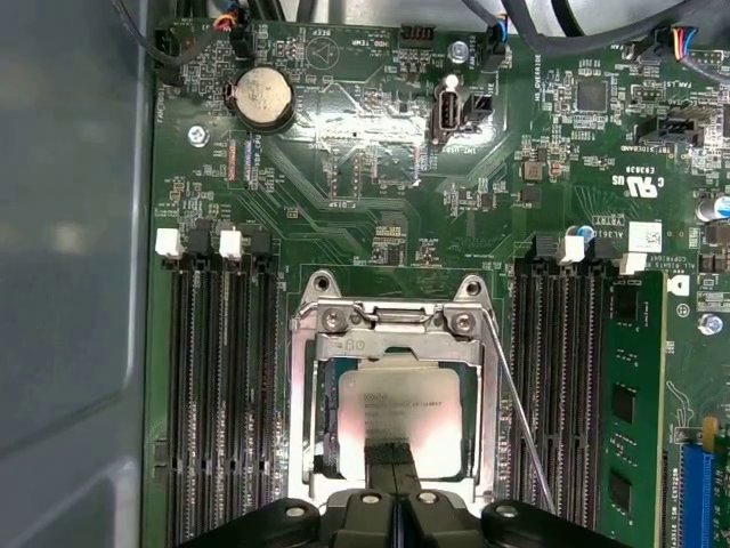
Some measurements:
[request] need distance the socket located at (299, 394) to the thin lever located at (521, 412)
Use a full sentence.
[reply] distance from the socket located at (299, 394) to the thin lever located at (521, 412) is roughly 82 mm
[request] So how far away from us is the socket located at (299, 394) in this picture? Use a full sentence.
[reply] Relative to the camera, the socket located at (299, 394) sits at a depth of 163 mm.
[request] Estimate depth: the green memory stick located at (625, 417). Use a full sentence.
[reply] The picture puts the green memory stick located at (625, 417) at a depth of 150 mm.
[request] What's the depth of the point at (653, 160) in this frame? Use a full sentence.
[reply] The point at (653, 160) is at a depth of 171 mm.
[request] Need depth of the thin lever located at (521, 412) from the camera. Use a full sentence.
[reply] The depth of the thin lever located at (521, 412) is 166 mm.
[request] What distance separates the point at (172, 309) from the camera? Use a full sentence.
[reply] From where the picture was taken, the point at (172, 309) is about 160 mm away.
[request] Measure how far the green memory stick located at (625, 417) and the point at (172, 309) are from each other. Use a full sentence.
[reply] distance from the green memory stick located at (625, 417) to the point at (172, 309) is roughly 160 mm
